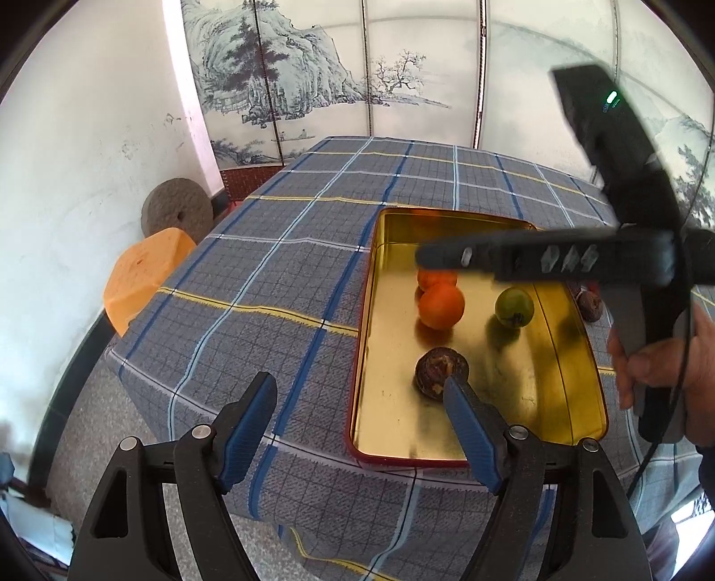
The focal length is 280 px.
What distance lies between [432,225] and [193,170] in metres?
1.685

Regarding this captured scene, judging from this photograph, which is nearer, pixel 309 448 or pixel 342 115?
pixel 309 448

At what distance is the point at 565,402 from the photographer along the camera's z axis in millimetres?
170

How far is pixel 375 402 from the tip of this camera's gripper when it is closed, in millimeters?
75

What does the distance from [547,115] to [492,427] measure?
1.039 metres

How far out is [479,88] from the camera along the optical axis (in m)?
0.633

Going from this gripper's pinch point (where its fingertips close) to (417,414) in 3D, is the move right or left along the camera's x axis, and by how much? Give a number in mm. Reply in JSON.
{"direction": "right", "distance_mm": 43}

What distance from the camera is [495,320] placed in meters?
0.232

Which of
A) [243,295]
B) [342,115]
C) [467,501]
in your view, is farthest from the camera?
[342,115]

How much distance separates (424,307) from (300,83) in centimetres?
127.1

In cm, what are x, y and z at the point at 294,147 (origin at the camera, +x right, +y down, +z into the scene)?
(-32.9, -79.1, 122.0)

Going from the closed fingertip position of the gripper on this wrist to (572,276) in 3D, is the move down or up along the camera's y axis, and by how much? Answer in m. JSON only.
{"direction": "up", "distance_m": 0.044}

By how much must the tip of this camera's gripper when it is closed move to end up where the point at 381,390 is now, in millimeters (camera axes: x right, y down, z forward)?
(18, 32, 68)

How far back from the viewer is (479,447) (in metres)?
0.072

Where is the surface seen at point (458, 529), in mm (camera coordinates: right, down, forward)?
(65, 148, 124)

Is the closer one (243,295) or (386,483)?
(386,483)

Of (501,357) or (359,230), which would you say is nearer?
(501,357)

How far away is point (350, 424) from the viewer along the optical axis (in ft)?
0.447

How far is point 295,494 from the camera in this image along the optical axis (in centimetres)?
14.7

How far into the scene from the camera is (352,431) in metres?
0.142

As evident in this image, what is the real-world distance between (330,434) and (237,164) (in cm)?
165.8

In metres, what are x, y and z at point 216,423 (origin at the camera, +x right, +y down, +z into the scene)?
(-0.046, 0.039, 0.073)

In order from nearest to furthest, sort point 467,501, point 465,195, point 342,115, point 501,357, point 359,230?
point 467,501 → point 501,357 → point 359,230 → point 465,195 → point 342,115

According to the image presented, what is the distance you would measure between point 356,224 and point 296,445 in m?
0.266

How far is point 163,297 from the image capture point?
0.281 meters

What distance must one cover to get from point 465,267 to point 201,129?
176.7 centimetres

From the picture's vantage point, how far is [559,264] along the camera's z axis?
8.2cm
